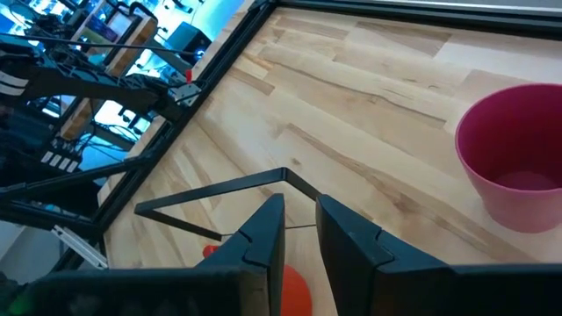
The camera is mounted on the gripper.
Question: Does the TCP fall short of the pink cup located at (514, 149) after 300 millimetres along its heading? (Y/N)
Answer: N

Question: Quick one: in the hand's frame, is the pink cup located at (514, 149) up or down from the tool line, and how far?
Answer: 2.5 centimetres down

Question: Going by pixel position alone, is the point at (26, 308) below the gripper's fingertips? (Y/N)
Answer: Y

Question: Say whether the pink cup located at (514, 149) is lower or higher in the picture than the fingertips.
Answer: higher

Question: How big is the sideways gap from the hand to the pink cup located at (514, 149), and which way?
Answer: 19.3 centimetres right

